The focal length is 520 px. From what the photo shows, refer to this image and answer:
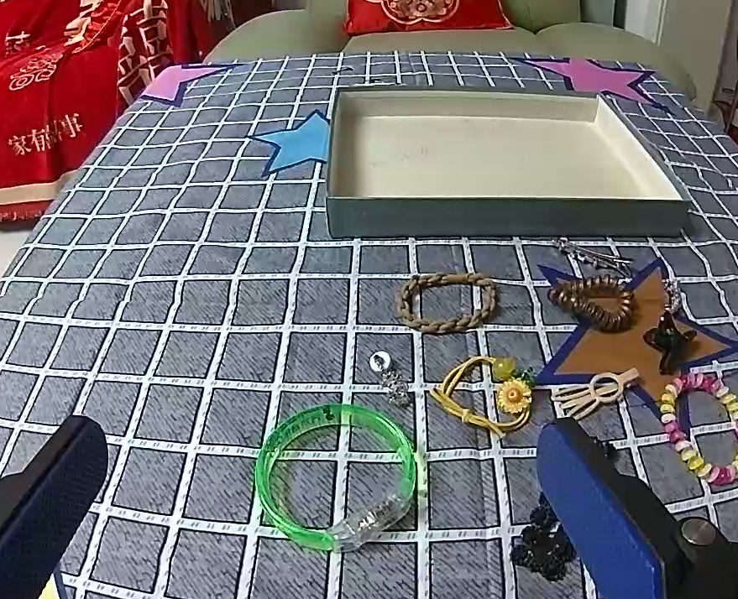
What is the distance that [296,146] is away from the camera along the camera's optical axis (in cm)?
48.2

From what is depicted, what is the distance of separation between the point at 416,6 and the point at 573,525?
4.116 ft

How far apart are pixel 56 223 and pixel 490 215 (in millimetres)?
367

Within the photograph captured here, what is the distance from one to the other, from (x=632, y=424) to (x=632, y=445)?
1.3 cm

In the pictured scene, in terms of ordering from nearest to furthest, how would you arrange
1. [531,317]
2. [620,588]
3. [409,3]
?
1. [620,588]
2. [531,317]
3. [409,3]

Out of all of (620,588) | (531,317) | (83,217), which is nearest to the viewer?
(620,588)

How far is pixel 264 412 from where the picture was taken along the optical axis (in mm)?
271

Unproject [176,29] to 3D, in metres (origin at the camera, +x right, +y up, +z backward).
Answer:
(-0.413, 0.591, -0.967)

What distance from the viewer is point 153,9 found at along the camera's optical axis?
0.93 meters

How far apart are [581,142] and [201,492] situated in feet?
1.53

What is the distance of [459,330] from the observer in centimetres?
31.1

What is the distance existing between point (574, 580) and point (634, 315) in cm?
18.4

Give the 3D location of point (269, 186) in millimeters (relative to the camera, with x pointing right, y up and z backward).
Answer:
(-85, 97, -431)

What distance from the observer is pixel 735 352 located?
286 millimetres

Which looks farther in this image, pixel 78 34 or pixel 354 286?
pixel 78 34

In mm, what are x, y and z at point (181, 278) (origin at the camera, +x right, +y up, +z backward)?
(-130, 14, -345)

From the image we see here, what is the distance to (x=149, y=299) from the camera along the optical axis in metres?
0.33

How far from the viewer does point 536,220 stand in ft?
1.19

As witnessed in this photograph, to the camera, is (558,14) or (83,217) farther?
(558,14)

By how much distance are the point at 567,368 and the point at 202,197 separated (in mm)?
317

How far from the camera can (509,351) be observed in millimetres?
299

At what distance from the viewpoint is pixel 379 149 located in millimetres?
463

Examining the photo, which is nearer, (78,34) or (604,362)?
(604,362)
